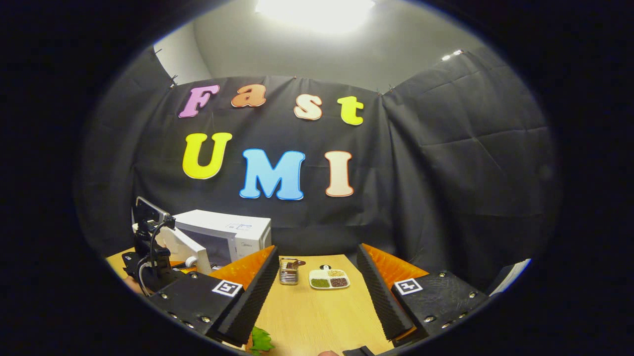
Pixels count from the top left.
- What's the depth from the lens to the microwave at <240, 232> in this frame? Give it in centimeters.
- 45.7 cm.
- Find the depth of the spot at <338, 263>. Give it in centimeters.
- 67.2 cm.
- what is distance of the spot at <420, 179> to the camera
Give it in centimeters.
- 78.9 cm.
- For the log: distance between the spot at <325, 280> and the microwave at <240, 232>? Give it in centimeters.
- 37.9 cm.
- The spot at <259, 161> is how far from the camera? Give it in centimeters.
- 84.1 cm.
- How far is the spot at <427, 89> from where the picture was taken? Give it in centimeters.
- 68.1 cm.
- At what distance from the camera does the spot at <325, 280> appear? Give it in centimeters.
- 49.0 cm.
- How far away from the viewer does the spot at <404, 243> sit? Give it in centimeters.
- 76.4 cm.
